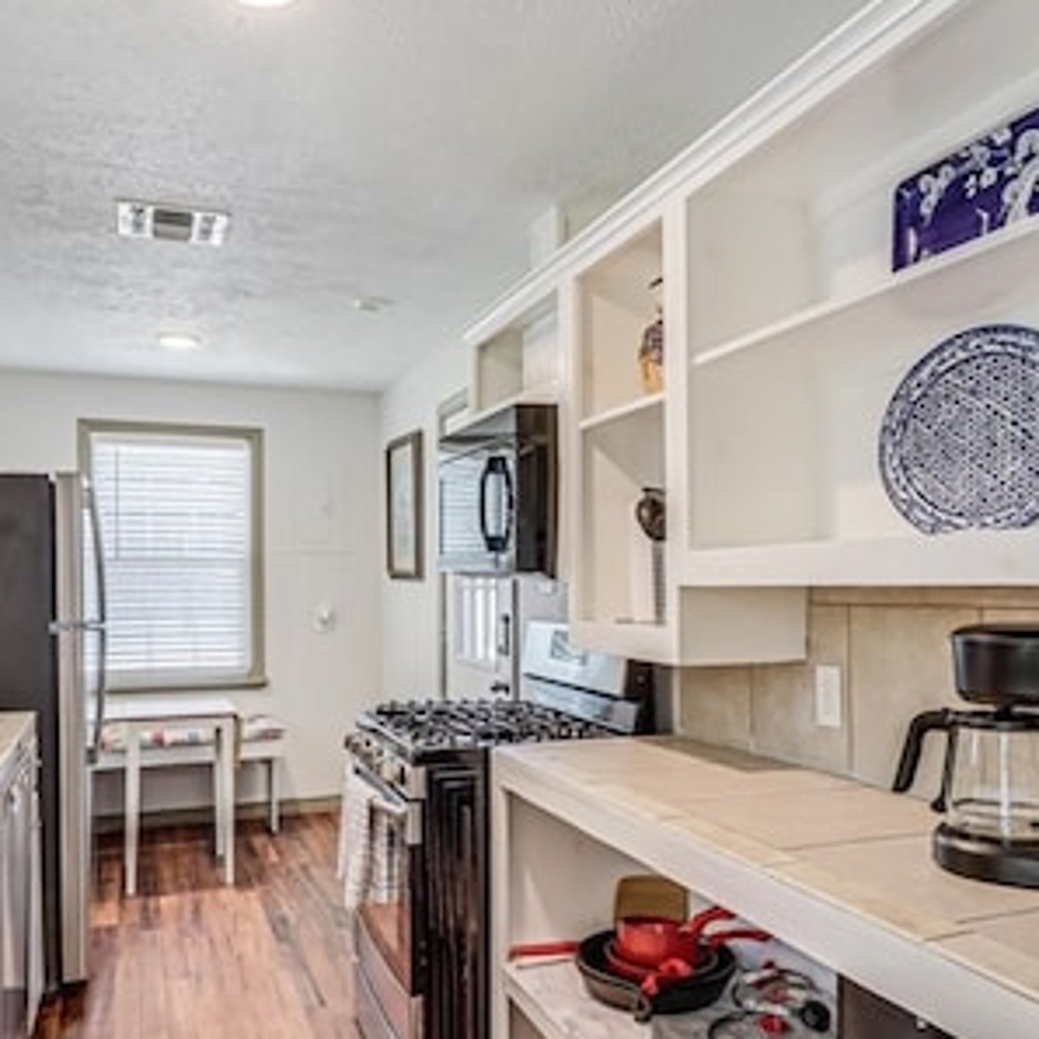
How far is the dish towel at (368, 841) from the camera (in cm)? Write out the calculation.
Opposite edges: (360, 775), (354, 911)
Actual size ≈ 35.5 cm
Apparent size = √((360 - 354)² + (911 - 775)²) = 136 px
Focal length ≈ 1050 px
Distance = focal length × actual size / apparent size = 1050 × 35.5 / 136 = 274.1 cm
